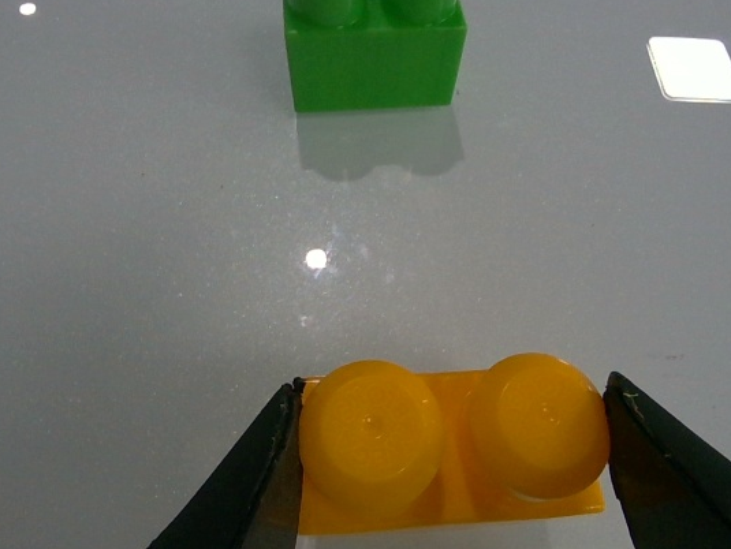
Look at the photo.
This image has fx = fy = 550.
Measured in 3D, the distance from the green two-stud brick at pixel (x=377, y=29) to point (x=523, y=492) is 15.3 cm.
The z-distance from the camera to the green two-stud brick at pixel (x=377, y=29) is 18.4 cm.
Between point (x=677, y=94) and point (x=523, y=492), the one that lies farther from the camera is point (x=677, y=94).
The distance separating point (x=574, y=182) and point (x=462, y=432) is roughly 13.6 cm.
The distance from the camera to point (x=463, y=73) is 23.6 cm.
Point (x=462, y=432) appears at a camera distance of 10.9 cm.
